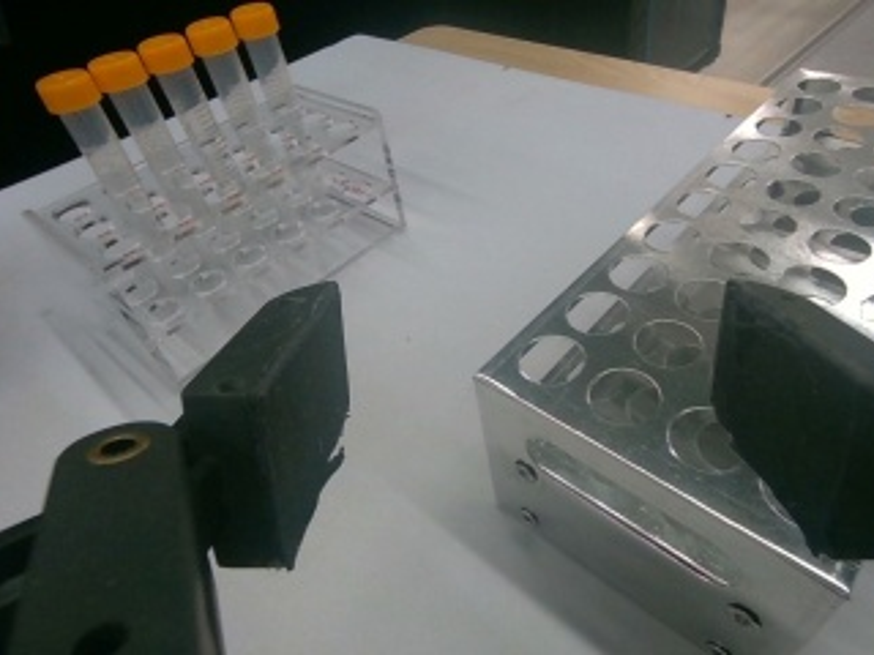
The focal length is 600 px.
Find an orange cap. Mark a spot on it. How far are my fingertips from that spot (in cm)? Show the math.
Where the fingertips would meet: at (535, 362), depth ≈ 11.2 cm
Orange cap: at (69, 91), depth ≈ 24.4 cm
Ahead = object depth − fingertip depth = 24.4 − 11.2 = 13.2 cm
Right of the fingertips ≈ -18.2 cm
Down from the fingertips ≈ -10.4 cm
Total distance = √(ahead² + right² + down²) = √(13.2² + (-18.2)² + (-10.4)²) = 24.8 cm
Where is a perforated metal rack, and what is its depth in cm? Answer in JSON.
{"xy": [848, 200], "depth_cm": 20.8}
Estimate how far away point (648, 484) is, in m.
0.142
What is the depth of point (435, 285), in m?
0.315
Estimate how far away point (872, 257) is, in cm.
18.5
